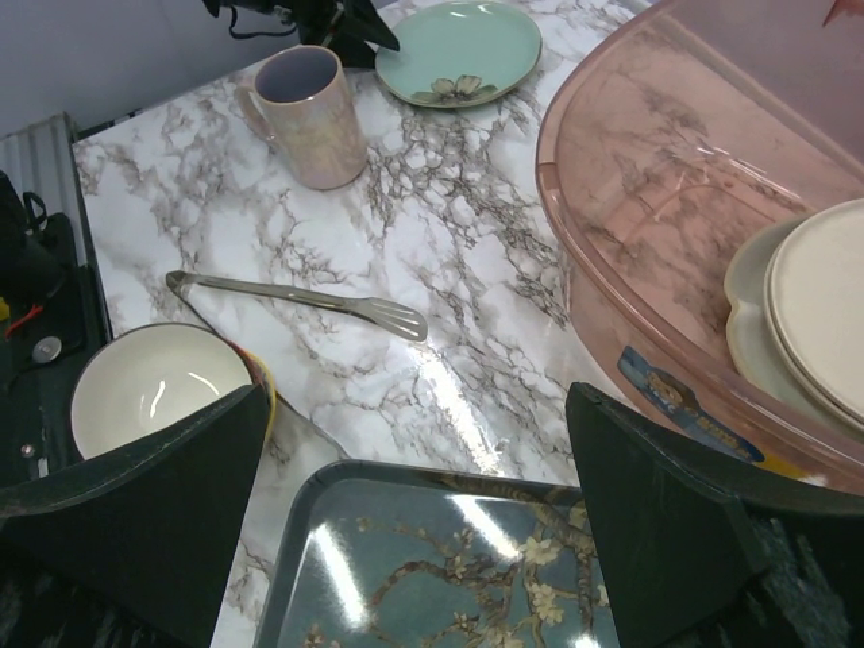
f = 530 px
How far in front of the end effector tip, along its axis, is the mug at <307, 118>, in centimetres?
38.3 centimetres

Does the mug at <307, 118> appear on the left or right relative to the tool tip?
left

